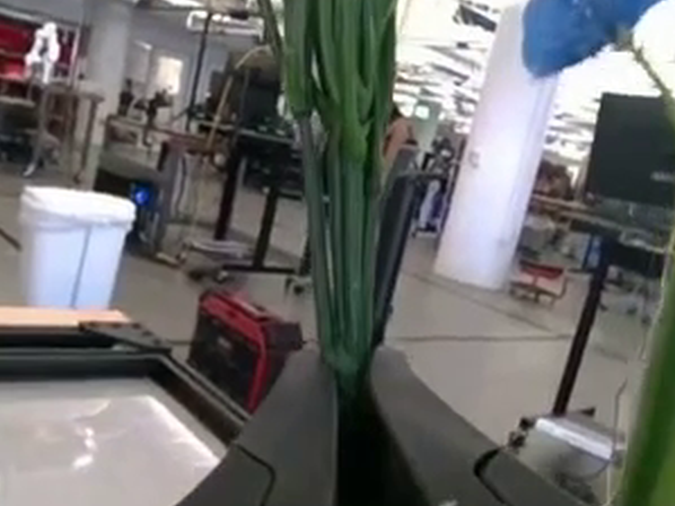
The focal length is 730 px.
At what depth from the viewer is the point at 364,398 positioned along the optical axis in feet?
0.29

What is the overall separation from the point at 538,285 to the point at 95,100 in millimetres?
3505

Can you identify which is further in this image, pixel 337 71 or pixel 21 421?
pixel 21 421

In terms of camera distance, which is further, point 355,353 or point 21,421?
point 21,421

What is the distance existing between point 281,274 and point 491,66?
2166 millimetres

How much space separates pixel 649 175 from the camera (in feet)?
9.62

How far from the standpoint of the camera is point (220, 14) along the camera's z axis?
16.438 feet

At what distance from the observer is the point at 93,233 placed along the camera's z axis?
2.88 metres

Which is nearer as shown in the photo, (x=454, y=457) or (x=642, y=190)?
(x=454, y=457)

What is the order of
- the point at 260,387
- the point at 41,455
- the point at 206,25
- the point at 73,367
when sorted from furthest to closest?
the point at 206,25, the point at 260,387, the point at 73,367, the point at 41,455

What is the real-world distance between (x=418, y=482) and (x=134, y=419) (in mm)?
463

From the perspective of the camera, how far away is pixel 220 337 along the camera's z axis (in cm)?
277.3

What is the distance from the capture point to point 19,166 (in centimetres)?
495.5

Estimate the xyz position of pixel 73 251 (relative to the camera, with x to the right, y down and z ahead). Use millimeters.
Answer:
(-1063, -3, 2848)

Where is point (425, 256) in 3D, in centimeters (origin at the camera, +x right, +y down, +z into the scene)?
(68.1, 3.2, 586.9)

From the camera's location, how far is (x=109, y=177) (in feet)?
16.07

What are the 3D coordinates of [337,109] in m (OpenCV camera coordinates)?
(0.000, -0.020, 0.102)

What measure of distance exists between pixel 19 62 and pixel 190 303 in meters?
2.27

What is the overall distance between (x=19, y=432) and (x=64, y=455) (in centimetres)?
3.8

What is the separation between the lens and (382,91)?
4.09 inches

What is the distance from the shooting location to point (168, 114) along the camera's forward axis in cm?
505.0

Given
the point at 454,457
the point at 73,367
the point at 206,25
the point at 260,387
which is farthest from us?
the point at 206,25

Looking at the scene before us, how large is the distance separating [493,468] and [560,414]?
10.964 feet
